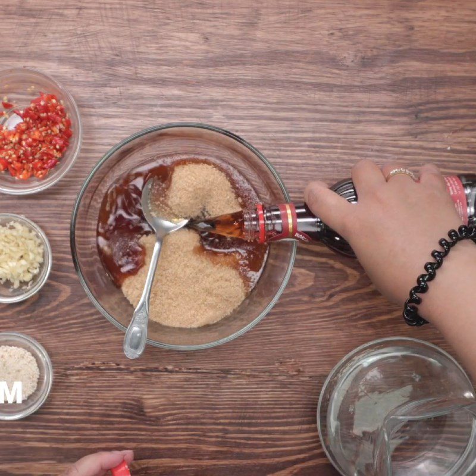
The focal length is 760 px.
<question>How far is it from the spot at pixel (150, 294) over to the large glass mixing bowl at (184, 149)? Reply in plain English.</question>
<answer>Roughly 14.5cm in a straight line.</answer>
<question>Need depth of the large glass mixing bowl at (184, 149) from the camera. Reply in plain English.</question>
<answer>Approximately 73.4cm.</answer>
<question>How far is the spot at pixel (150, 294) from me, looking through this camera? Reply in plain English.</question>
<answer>It's about 69.6cm away.</answer>
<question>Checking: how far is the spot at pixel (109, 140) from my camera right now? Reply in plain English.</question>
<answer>Estimated at 73.9cm.</answer>
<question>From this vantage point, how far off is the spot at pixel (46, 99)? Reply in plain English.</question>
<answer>I'd estimate 73.9cm.</answer>
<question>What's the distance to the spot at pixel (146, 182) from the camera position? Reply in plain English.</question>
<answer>About 71.3cm from the camera.</answer>
